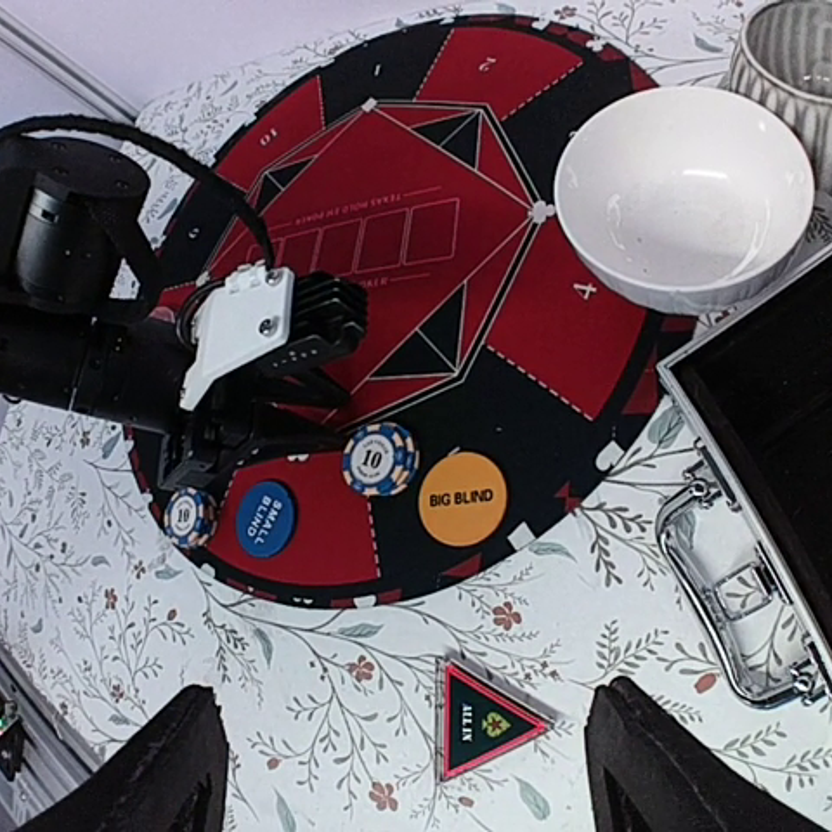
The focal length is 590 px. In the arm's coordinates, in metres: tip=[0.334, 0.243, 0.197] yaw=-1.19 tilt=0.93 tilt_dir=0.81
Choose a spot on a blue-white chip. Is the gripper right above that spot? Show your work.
Blue-white chip: pixel (382, 451)
Where the gripper would land: (605, 655)
Gap right in the image ≈ -0.107 m
Gap up in the image ≈ 0.114 m
Image right, in the arm's axes = (cos(yaw), sin(yaw)) = (cos(-1.19), sin(-1.19)) = (0.372, -0.928)
Image up, in the arm's axes = (-sin(yaw), cos(yaw)) = (0.928, 0.372)
Move = gap right * image right + gap up * image up = -0.107 * (0.372, -0.928) + 0.114 * (0.928, 0.372) = (0.066, 0.142) m
Goal = tip + move = (0.334, 0.243) + (0.066, 0.142) = (0.400, 0.385) m
Length of the move = sqrt(0.066^2 + 0.142^2) = 0.157 m
Lined up (within 0.02 m)? 0.157 >= 0.02, so no
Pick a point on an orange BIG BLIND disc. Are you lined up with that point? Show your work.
Orange BIG BLIND disc: pixel (461, 498)
Where the gripper would land: (605, 655)
Gap right in the image ≈ -0.064 m
Gap up in the image ≈ 0.084 m
Image right, in the arm's axes = (cos(yaw), sin(yaw)) = (cos(-1.19), sin(-1.19)) = (0.372, -0.928)
Image up, in the arm's axes = (-sin(yaw), cos(yaw)) = (0.928, 0.372)
Move = gap right * image right + gap up * image up = -0.064 * (0.372, -0.928) + 0.084 * (0.928, 0.372) = (0.054, 0.091) m
Goal = tip + move = (0.334, 0.243) + (0.054, 0.091) = (0.388, 0.334) m
Length of the move = sqrt(0.054^2 + 0.091^2) = 0.106 m
Lined up (within 0.02 m)? 0.106 >= 0.02, so no
